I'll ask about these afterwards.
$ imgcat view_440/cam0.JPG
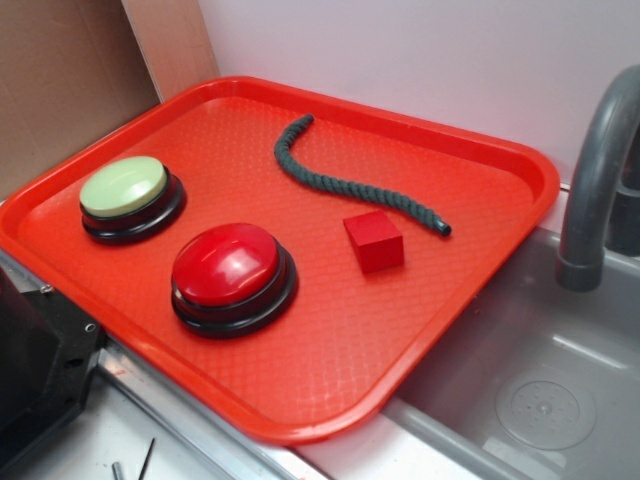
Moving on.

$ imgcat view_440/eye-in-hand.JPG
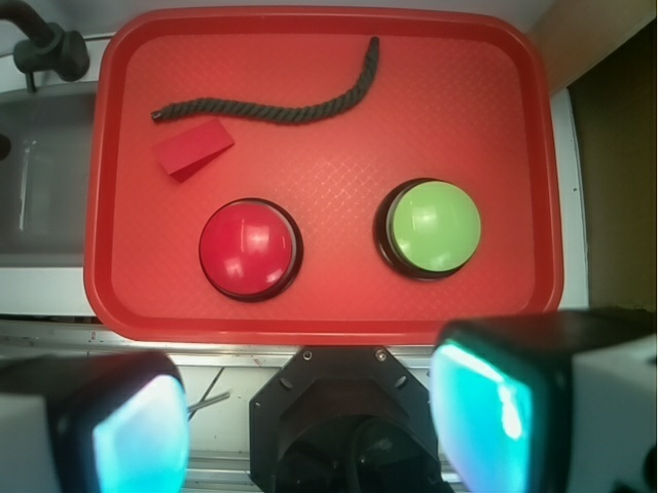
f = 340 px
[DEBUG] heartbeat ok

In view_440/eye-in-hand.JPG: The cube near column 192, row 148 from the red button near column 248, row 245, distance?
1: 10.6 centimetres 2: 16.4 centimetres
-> 1
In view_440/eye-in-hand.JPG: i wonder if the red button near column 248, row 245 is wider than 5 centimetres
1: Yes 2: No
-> 1
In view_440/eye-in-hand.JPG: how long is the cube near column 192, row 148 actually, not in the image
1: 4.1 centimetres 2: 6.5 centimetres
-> 2
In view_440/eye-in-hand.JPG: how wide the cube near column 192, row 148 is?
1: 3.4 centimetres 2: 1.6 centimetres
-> 1
